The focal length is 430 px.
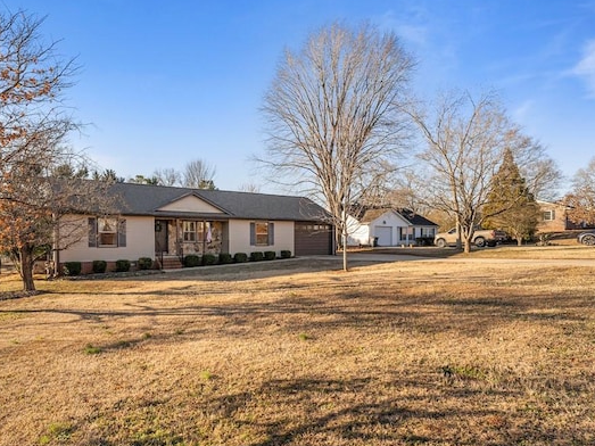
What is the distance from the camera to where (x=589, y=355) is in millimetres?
5391

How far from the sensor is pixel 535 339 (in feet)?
19.7

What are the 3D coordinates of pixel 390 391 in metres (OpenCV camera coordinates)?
(0.95, 1.74, 4.47)

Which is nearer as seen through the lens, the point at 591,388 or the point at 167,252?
the point at 591,388

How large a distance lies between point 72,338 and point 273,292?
481 cm

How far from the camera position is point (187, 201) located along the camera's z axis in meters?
22.3

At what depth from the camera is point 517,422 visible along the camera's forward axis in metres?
3.77

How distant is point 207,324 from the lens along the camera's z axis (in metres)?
7.74

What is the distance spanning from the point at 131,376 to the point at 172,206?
17229mm

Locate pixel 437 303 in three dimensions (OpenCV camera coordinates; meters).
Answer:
(2.68, 1.54, 8.39)

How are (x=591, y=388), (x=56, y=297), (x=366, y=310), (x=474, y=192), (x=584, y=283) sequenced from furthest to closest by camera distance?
(x=474, y=192) > (x=56, y=297) > (x=584, y=283) > (x=366, y=310) > (x=591, y=388)

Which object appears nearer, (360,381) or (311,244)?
(360,381)

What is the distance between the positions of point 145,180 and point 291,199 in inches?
586

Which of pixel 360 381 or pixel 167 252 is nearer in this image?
pixel 360 381

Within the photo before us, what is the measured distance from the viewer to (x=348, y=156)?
16312 millimetres

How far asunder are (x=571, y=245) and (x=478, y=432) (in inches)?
1320

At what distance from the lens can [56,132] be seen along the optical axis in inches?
343

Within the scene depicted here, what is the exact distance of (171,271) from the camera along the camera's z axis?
19.2m

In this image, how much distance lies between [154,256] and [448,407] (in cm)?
1874

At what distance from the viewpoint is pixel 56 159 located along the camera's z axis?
1083cm

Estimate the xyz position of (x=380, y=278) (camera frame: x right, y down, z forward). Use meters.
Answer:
(2.42, 1.61, 12.69)

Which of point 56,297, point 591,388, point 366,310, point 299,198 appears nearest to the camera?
point 591,388

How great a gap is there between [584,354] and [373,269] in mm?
11280
